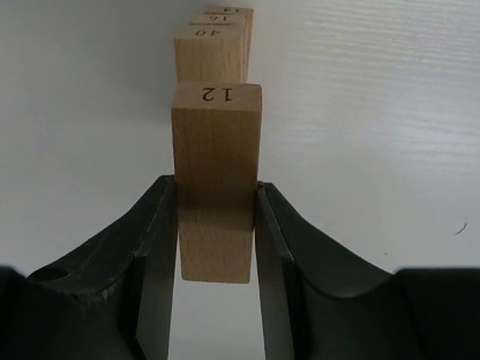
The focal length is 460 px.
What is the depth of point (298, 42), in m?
0.247
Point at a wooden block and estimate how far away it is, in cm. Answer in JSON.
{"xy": [217, 117], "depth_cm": 12.2}
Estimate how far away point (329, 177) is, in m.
0.285
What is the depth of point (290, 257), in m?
0.081
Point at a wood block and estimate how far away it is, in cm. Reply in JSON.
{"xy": [215, 10], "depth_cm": 23.5}
